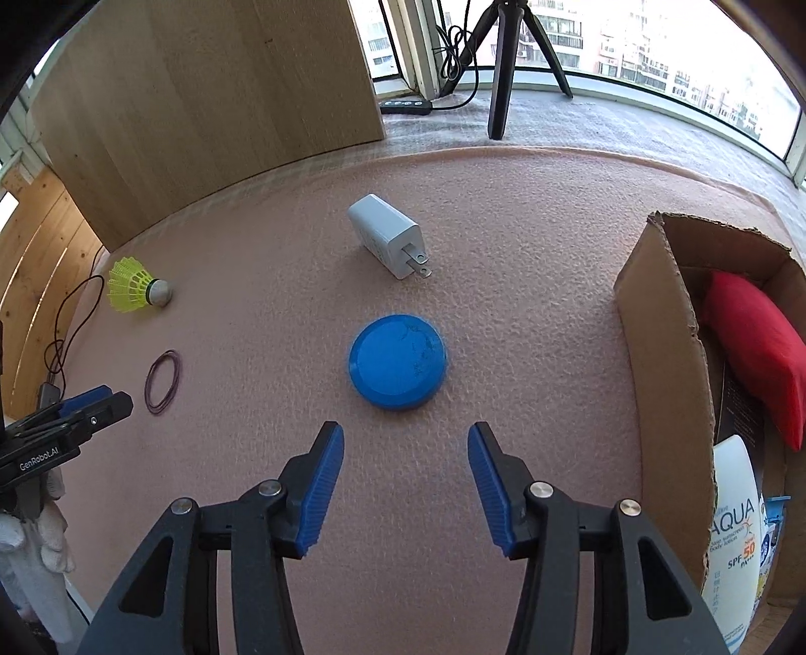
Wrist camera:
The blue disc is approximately 49 mm in width.
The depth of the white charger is 158 mm.
